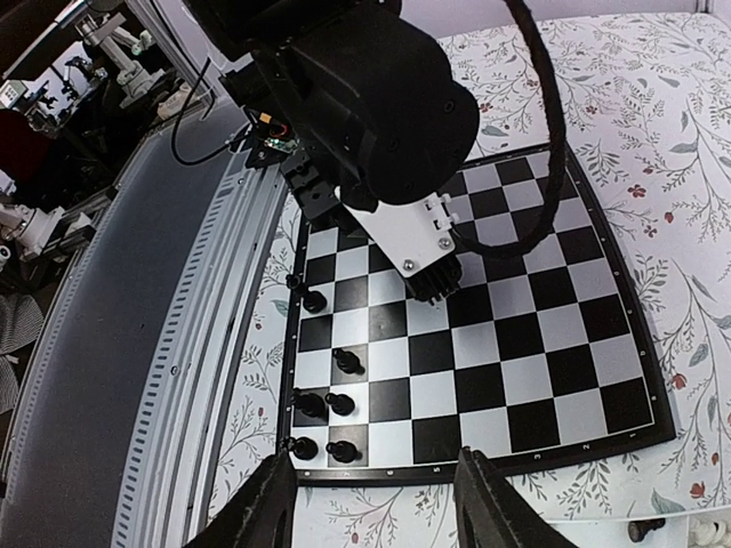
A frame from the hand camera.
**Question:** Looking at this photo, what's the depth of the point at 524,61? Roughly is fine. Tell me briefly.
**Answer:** Approximately 45 cm.

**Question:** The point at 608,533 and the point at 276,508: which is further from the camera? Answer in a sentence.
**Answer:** The point at 608,533, it's more distant.

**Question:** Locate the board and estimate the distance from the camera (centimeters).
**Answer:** 537,343, 25 cm

